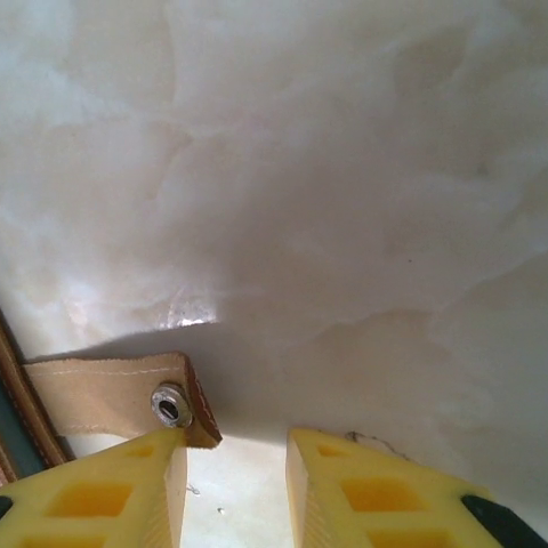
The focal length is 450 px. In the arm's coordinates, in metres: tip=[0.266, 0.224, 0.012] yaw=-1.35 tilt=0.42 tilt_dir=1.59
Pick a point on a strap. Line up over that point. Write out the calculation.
Strap: at (103, 394)
Where the gripper would land: (244, 437)
Error right in the picture ≈ -0.034 m
Error up in the picture ≈ 0.005 m
Picture right, in the arm's axes = (cos(yaw), sin(yaw)) = (cos(-1.35), sin(-1.35)) = (0.219, -0.976)
Picture up, in the arm's axes = (-sin(yaw), cos(yaw)) = (0.976, 0.219)
Move = error right × picture right + error up × picture up = -0.034 × (0.219, -0.976) + 0.005 × (0.976, 0.219) = (-0.003, 0.034) m
Goal = tip + move = (0.266, 0.224) + (-0.003, 0.034) = (0.263, 0.258) m
Distance to move = √((-0.003)² + 0.034²) = 0.034 m
Already lined up (within 0.02 m)? 0.034 ≥ 0.02, so no
